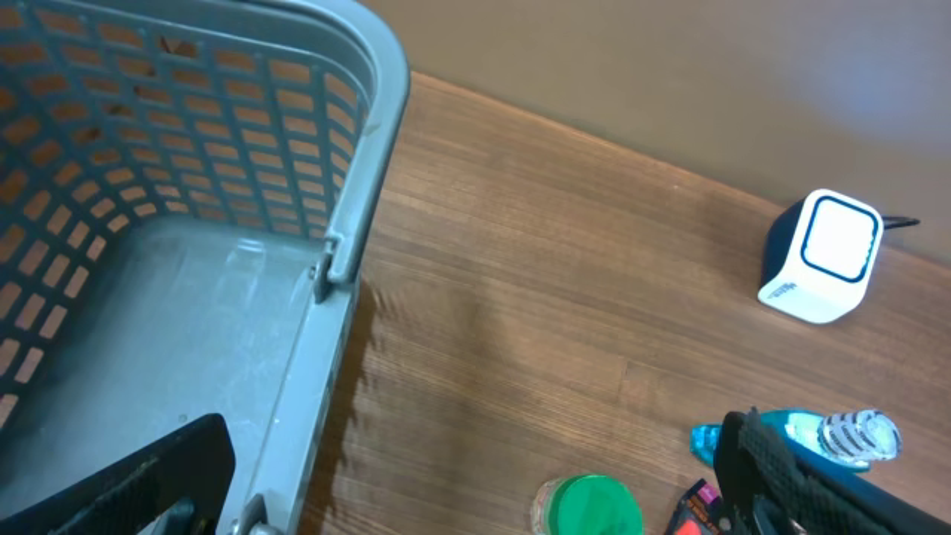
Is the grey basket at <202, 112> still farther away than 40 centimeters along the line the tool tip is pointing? no
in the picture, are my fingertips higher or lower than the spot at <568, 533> higher
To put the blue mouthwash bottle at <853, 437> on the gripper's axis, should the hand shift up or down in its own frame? down
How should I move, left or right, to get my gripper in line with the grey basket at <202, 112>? left
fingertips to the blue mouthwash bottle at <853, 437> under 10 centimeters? no
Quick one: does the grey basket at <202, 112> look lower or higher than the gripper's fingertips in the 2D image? higher
